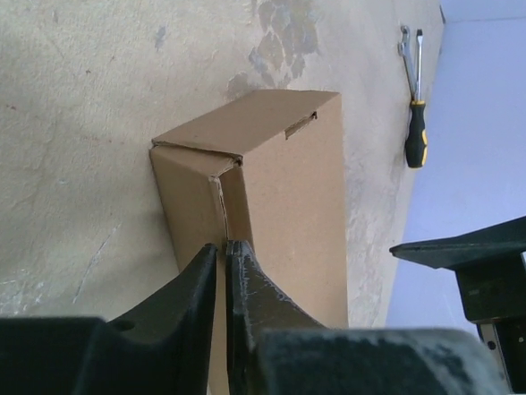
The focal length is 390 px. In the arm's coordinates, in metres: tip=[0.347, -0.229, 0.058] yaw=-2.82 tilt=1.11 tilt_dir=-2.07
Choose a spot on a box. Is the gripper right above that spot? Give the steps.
Box: pixel (248, 164)
Going straight down, the gripper lands at: (195, 237)
Gap right in the image ≈ 0.006 m
Gap up in the image ≈ 0.032 m
Image right, in the arm's axes = (cos(yaw), sin(yaw)) = (cos(-2.82), sin(-2.82)) = (-0.949, -0.316)
Image up, in the arm's axes = (-sin(yaw), cos(yaw)) = (0.316, -0.949)
Move = gap right · image right + gap up · image up = 0.006 · (-0.949, -0.316) + 0.032 · (0.316, -0.949) = (0.004, -0.032) m
Target = tip + move = (0.347, -0.229) + (0.004, -0.032) = (0.351, -0.261) m
Length of the move = √(0.004² + (-0.032)²) = 0.032 m
Lined up (within 0.02 m)? 0.032 ≥ 0.02, so no
